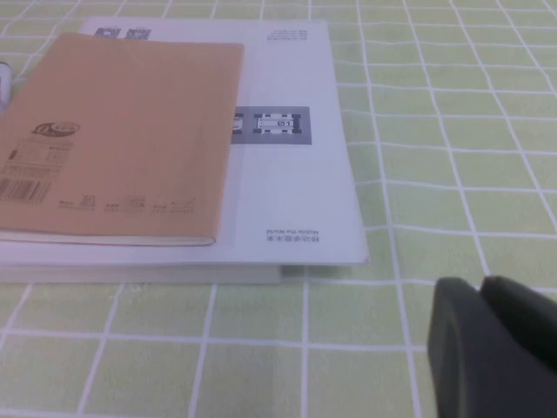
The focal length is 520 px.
How far back from the lens is the white book near column 287, row 173?
0.308 m
Which one's nearer, pixel column 170, row 133 or pixel column 311, row 72?
Pixel column 170, row 133
Is the distance from the camera to pixel column 278, row 33 greater than the distance to pixel column 315, row 225?
Yes
Tell me how far into the scene pixel column 201, row 243 sits, measured from the camera.
0.263 m
Find the real distance, not the image one, between the white book near column 287, row 173 and pixel column 56, row 353.
0.154 m
How long would a straight line from pixel column 278, row 33 to pixel column 315, row 225 be?
0.229 m
Tell me the distance from the camera to pixel column 56, row 353.
0.246 m
Give the depth of pixel column 209, row 364 relative to the camera.
0.240 m
